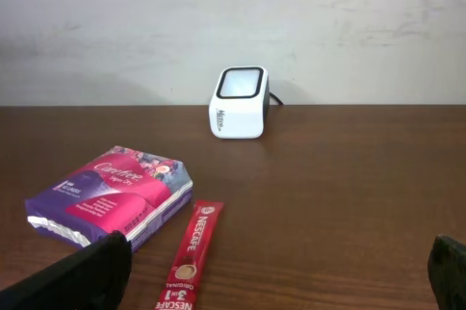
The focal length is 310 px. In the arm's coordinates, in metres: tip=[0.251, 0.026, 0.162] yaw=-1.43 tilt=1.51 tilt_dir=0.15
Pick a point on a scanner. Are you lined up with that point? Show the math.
Scanner: pixel (239, 101)
Where the gripper would land, going straight down: below the image
Gap right in the image ≈ -0.075 m
Gap up in the image ≈ 0.405 m
Image right, in the arm's axes = (cos(yaw), sin(yaw)) = (cos(-1.43), sin(-1.43)) = (0.140, -0.990)
Image up, in the arm's axes = (-sin(yaw), cos(yaw)) = (0.990, 0.140)
Move = gap right × image right + gap up × image up = -0.075 × (0.140, -0.990) + 0.405 × (0.990, 0.140) = (0.390, 0.131) m
New position = tip + move = (0.251, 0.026) + (0.390, 0.131) = (0.641, 0.157) m
Length of the move = √(0.390² + 0.131²) = 0.411 m
Lined up (within 0.02 m)? 0.411 ≥ 0.02, so no
